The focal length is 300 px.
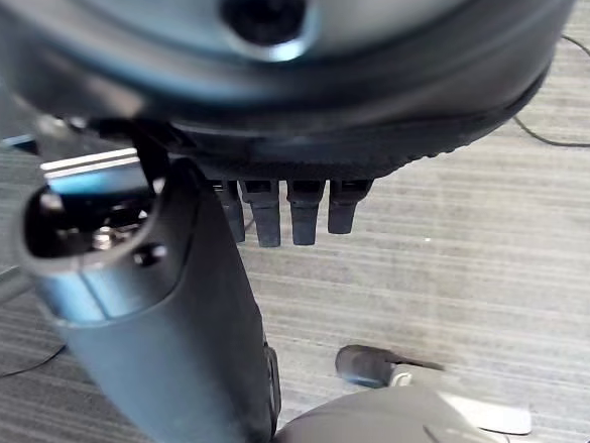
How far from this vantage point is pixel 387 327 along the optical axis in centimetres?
59.5

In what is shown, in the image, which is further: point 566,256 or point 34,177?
point 34,177

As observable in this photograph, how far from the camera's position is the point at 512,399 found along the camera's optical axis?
531mm

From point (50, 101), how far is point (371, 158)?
2.36 inches

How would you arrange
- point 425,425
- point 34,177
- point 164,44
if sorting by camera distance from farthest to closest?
point 34,177, point 425,425, point 164,44

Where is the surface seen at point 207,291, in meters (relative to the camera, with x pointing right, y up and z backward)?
(-0.017, -0.014, -0.059)

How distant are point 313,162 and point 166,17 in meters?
0.040

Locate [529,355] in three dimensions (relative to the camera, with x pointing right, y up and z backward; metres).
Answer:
(0.415, -0.237, -0.536)

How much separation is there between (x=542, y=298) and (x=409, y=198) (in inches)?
11.41

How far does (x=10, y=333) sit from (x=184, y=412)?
3.516 ft

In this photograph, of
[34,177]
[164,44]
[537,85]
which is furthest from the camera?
[34,177]

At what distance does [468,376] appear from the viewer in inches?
21.70

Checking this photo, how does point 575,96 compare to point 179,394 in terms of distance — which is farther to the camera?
point 575,96

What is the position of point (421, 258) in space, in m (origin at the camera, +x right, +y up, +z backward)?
(0.249, -0.074, -0.603)

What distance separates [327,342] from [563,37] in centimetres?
78.2

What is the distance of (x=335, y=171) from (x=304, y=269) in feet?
1.913

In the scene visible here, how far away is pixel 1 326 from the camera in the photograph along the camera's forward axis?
81.0cm

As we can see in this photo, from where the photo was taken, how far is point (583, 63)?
1.981 feet

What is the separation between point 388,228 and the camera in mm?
627

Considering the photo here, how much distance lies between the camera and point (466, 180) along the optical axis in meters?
0.612

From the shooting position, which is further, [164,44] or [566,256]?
[566,256]

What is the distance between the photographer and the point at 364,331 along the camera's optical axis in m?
0.603

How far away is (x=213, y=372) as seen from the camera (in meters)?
0.063
